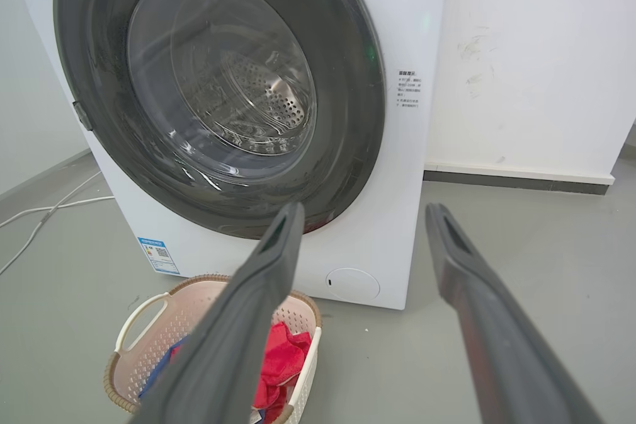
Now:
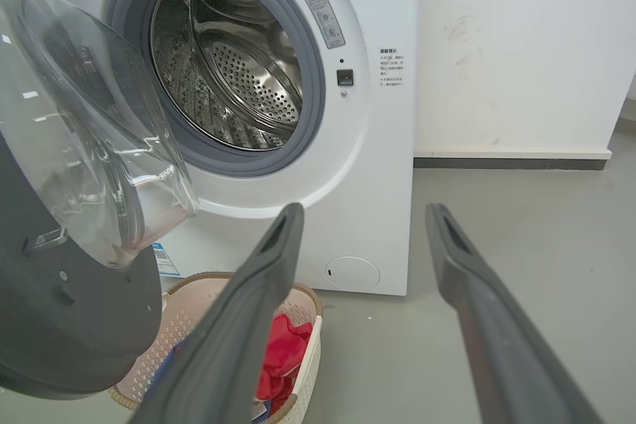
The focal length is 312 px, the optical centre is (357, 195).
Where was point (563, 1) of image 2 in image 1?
[577, 27]
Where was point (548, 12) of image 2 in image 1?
[561, 37]
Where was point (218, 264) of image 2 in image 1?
[218, 266]
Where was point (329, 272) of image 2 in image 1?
[329, 282]
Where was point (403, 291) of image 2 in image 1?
[401, 305]
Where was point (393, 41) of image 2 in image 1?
[412, 62]
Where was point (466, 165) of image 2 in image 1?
[470, 181]
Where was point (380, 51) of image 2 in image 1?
[399, 73]
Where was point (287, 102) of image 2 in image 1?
[296, 108]
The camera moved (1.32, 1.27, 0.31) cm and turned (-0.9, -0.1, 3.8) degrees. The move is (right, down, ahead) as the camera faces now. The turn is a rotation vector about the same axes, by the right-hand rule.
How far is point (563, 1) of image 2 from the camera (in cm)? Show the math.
Same point in image 1: (577, 27)
Lens distortion: too large to triangulate
Depth ≈ 79.9 cm
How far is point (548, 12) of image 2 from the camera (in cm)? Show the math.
Same point in image 1: (561, 37)
Lens distortion: small
Corrected for the turn = (561, 37) rotated by (0.9, 0.1, -3.8) degrees = (552, 17)
Shift in y = 17 - 12 = 5 px, too small to triangulate
Depth ≈ 81.8 cm
